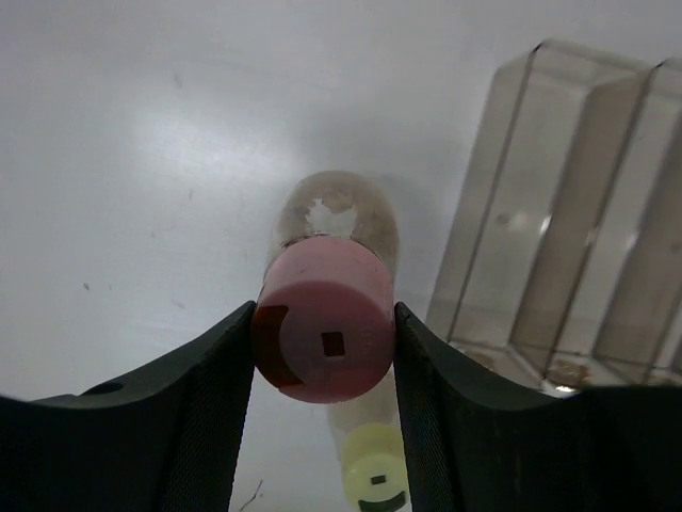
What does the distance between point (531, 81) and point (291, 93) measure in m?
0.181

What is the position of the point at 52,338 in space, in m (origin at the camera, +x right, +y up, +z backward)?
(-0.234, -0.064, -0.335)

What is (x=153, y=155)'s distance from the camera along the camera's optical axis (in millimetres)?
308

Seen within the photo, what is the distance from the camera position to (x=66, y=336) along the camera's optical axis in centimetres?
33.6

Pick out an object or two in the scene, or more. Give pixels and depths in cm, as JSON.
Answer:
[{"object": "pink-capped jar", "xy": [330, 267], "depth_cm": 12.9}]

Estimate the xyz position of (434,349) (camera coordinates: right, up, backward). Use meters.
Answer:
(0.022, -0.021, -0.099)

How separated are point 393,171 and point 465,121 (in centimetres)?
6.6

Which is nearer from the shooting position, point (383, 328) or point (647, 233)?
point (383, 328)

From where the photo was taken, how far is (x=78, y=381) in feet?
1.133

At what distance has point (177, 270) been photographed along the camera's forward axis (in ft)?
1.080

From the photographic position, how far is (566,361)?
352mm

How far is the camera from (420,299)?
34.8 centimetres

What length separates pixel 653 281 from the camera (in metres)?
0.358

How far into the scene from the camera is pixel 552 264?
13.73 inches

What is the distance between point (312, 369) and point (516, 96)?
0.282 meters

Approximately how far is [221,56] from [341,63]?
0.086 meters

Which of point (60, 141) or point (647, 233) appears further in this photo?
point (647, 233)

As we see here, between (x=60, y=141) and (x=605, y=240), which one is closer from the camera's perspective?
(x=60, y=141)
